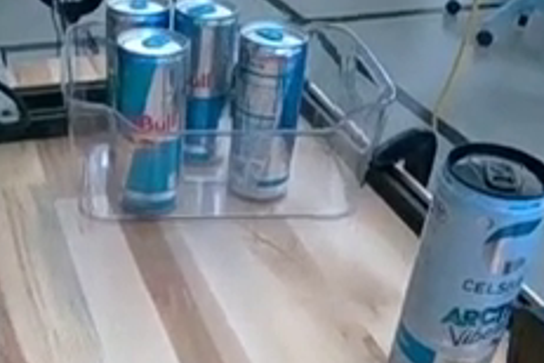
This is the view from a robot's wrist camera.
**Would a student be correct in claiming the camera is closer to the silver can at <272, 43> than to the soda can at <491, 203>?
A. yes B. no**
B. no

**If the silver can at <272, 43> were packed so it is in the same image column as the soda can at <491, 203>, would that mean pushing it left?
A. no B. yes**
A. no

**In a depth map from this camera where larger values mean farther, would the soda can at <491, 203> have a smaller value than the silver can at <272, 43>?
A. no B. yes**
B. yes

**In a pixel editor, which arrow, right or left, would you hold to drag a marker placed on the silver can at <272, 43> over to the soda can at <491, 203>?
A. left B. right**
B. right

